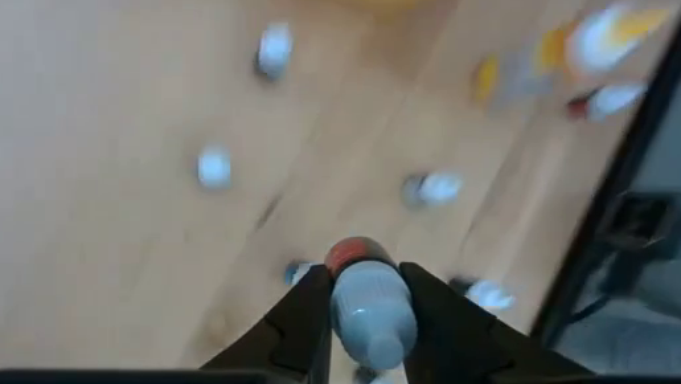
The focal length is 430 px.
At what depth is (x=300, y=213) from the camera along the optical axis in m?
0.280

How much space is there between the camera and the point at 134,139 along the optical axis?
9.59 inches

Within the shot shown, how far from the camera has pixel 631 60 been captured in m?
0.384

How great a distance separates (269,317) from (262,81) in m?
0.220

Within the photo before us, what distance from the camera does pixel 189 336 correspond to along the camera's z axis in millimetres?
255

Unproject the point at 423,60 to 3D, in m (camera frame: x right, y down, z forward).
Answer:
(0.058, -0.093, 0.311)

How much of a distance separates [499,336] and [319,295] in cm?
3.3

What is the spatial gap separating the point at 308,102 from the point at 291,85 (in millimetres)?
15

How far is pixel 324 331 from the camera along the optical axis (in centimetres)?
7.5

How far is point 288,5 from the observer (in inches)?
10.87

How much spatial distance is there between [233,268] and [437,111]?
0.590 feet

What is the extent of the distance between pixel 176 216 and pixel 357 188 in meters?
0.119

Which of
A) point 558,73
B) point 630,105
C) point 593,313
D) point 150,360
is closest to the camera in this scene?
point 150,360

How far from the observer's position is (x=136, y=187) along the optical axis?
244 millimetres

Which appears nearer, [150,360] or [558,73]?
[150,360]

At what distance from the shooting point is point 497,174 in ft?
1.100

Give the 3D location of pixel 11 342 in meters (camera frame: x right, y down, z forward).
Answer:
(-0.183, 0.083, 0.221)

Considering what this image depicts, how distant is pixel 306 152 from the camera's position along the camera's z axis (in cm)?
28.1

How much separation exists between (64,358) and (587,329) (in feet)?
1.225

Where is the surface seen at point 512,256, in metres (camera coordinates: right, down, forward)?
(0.134, 0.050, 0.341)

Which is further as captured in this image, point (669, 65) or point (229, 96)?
point (669, 65)

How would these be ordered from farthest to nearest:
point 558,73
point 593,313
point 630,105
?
point 630,105 → point 593,313 → point 558,73

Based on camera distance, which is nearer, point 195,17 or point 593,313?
point 195,17
